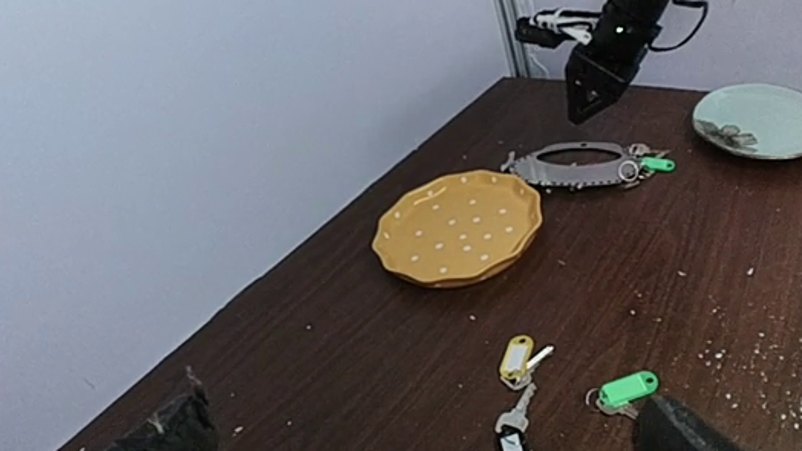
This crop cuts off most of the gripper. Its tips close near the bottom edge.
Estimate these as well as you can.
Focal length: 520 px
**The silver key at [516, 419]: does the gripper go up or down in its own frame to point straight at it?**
down

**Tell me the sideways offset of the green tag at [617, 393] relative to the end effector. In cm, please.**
14.9 cm to the right

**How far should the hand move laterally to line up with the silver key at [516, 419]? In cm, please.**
7.1 cm to the right

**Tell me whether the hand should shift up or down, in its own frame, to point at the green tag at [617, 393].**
down

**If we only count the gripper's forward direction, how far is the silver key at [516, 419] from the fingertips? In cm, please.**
18.8 cm

